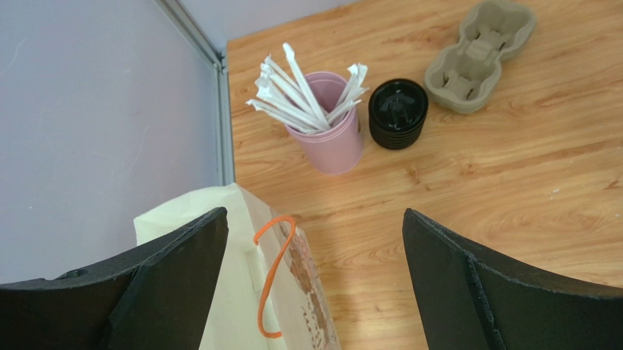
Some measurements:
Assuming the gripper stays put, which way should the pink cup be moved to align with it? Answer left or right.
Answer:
left
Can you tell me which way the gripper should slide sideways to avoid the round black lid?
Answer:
left
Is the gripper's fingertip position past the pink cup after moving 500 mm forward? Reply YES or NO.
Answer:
YES
